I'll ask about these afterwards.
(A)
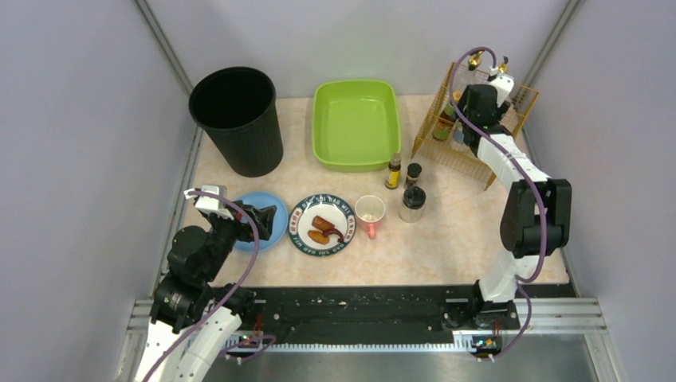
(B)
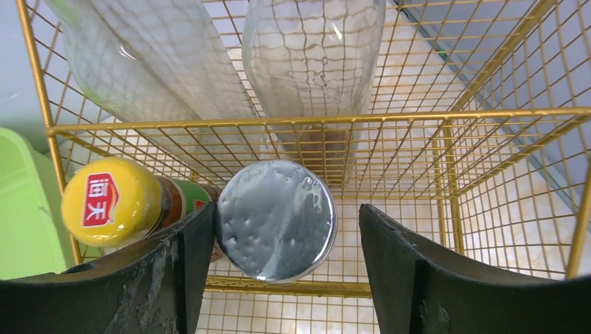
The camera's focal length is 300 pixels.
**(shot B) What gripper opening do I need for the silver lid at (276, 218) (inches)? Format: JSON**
{"answer_in": 2.2}

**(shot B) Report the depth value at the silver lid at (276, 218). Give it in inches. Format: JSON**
{"answer_in": 5.3}

